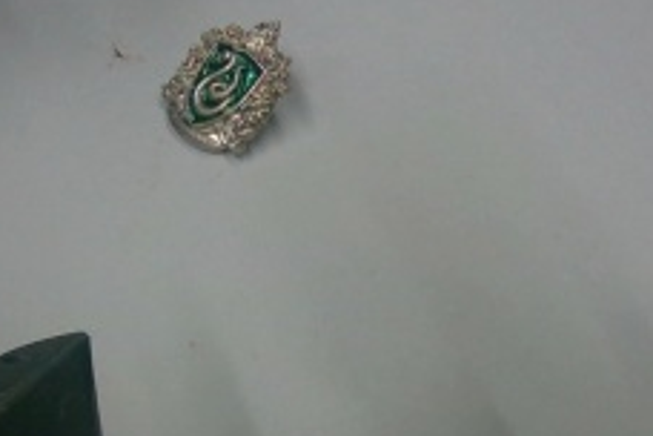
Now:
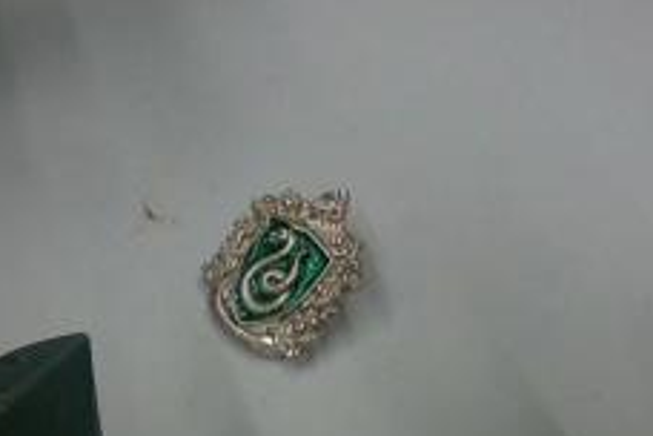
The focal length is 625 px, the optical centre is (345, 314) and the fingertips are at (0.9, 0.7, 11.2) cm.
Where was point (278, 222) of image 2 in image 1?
[223, 46]
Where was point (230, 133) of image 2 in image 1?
out of view
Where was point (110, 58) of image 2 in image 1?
out of view
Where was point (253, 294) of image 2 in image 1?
[202, 100]
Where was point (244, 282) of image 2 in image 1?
[196, 92]
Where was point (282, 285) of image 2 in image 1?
[225, 92]
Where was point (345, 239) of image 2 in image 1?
[275, 56]
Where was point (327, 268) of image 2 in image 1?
[261, 77]
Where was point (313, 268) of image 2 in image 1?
[250, 78]
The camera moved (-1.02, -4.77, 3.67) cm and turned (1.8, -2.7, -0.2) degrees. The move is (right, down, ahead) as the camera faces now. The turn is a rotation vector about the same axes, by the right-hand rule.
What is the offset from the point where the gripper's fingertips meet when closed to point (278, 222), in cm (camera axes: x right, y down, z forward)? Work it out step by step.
Match in image 1: (223, 46)
Lens distortion: small
With the camera's turn undone = (223, 46) rotated by (-1.8, 2.7, 0.2) degrees = (256, 71)
Shift in y = 71 − 222 = -151 px
Pixels from centre = 71 − 314 = -243 px
Depth = (focal length × move down − pixels from centre × move ahead) ÷ shift = (625 × (-4.77) − (-243) × 3.67) ÷ (-151) = (-2981.25 − (-891.81)) ÷ (-151) = -2089.44 ÷ (-151) = 13.8 cm
Right of the camera = (x − centre x) × depth ÷ focal length = (278 − 345) × 13.8 ÷ 625 = -1.5 cm
Down from the camera = (y − centre y) × depth ÷ focal length = (222 − 314) × 13.8 ÷ 625 = -2.0 cm
Offset = (right, down, depth) − fingertips = (-1.5, -2.0, 13.8) − (0.9, 0.7, 11.2) = (-2.4, -2.7, 2.6) cm
Would closing now pinch that exact spot? no
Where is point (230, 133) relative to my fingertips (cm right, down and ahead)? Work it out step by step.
Match in image 1: out of view, so can't triangulate
Estimated depth ≈ 16.8 cm
Right of the camera = (x − centre x) × depth ÷ focal length = (230 − 345) × 16.8 ÷ 625 = -3.1 cm
Down from the camera = (y − centre y) × depth ÷ focal length = (133 − 314) × 16.8 ÷ 625 = -4.9 cm
Offset = (right, down, depth) − fingertips = (-3.1, -4.9, 16.8) − (0.9, 0.7, 11.2) = (-4.0, -5.6, 5.6) cm
Would closing now pinch that exact spot? no
